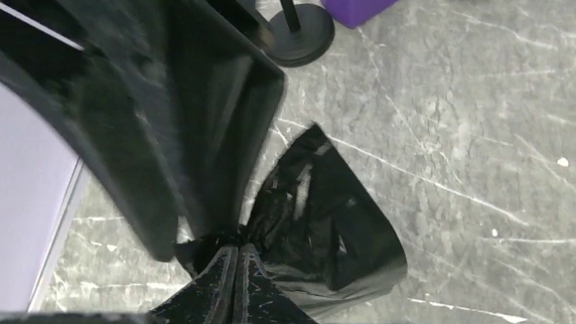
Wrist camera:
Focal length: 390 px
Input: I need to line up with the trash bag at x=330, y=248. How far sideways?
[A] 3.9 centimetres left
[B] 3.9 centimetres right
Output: B
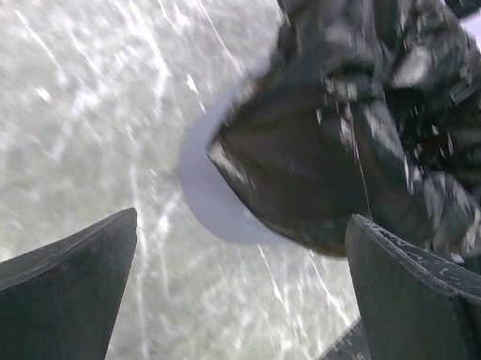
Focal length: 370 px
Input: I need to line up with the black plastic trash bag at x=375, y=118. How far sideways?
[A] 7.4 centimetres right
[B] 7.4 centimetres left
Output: A
